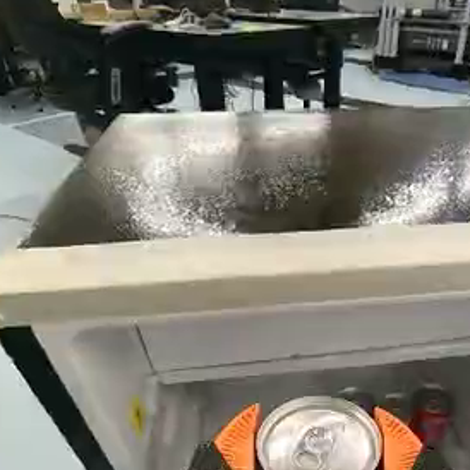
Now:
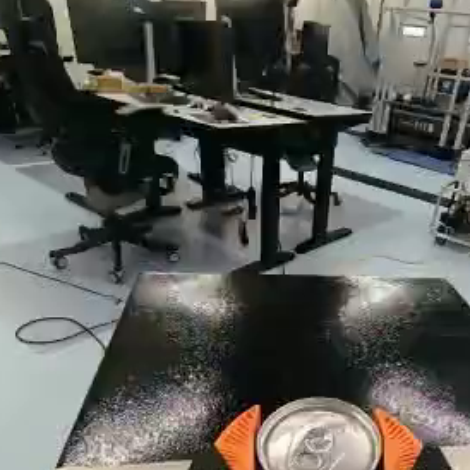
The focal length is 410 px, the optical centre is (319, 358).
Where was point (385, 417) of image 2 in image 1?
moved
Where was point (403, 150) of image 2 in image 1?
[416, 73]
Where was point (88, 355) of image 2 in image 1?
hidden
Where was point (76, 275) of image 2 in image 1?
hidden
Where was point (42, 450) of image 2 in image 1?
hidden
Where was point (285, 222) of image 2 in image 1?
hidden
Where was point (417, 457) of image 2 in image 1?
on the gripper
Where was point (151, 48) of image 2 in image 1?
out of view
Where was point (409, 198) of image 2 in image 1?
hidden
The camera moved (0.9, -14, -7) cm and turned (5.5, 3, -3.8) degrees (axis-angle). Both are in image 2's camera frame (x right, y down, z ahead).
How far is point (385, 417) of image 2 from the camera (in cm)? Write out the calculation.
Same point in image 1: it moved, so can't triangulate
Depth ≈ 18.5 cm
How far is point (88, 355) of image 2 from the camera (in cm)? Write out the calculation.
Same point in image 1: hidden, so can't triangulate
Depth ≈ 164.6 cm
